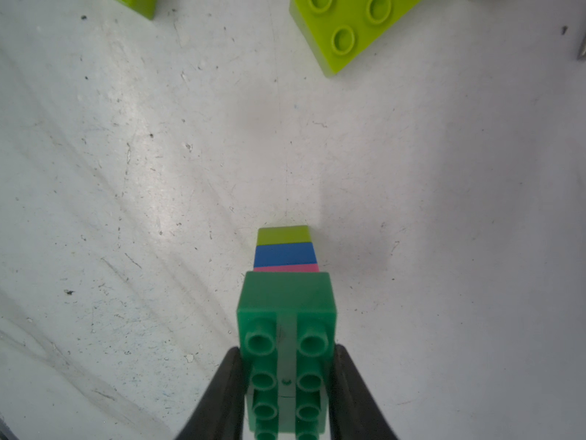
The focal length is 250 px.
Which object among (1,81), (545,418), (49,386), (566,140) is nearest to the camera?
(1,81)

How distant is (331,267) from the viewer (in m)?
0.17

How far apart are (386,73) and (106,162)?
0.15 m

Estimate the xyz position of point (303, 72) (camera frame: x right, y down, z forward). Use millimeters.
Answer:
(5, -67, 120)

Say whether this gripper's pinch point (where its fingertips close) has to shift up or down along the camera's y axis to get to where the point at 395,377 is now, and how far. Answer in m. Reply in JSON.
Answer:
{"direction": "down", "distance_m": 0.078}

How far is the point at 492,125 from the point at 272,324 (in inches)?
5.92

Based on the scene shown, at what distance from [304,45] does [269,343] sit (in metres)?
0.12

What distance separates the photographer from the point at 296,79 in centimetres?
12.1

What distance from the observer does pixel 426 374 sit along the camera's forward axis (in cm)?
21.9

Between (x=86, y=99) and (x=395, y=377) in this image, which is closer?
(x=86, y=99)

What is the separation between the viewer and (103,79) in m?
0.12

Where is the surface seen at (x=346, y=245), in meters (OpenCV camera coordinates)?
(0.035, 0.016, 0.161)

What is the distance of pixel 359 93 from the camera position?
0.411 ft

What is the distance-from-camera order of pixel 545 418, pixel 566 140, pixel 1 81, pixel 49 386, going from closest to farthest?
1. pixel 1 81
2. pixel 566 140
3. pixel 49 386
4. pixel 545 418

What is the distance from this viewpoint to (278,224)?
15.2 cm

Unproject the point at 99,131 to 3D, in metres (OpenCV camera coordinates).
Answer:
(-0.101, -0.043, 0.124)

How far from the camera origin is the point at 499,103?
132mm

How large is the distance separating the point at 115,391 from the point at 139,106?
0.729 feet

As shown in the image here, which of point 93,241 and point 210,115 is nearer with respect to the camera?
point 210,115

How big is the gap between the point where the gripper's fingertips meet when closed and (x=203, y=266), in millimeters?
90

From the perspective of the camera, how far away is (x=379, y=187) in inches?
5.78

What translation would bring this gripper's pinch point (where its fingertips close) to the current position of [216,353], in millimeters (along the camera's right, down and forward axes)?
(-59, 49, 99)

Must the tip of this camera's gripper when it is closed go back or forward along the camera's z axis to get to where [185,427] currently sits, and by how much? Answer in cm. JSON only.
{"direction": "back", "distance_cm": 3.5}

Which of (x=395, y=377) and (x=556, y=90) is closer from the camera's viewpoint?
(x=556, y=90)

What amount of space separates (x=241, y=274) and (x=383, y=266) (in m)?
0.10

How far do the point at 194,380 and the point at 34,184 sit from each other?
0.568ft

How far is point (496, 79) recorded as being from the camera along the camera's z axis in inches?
5.01
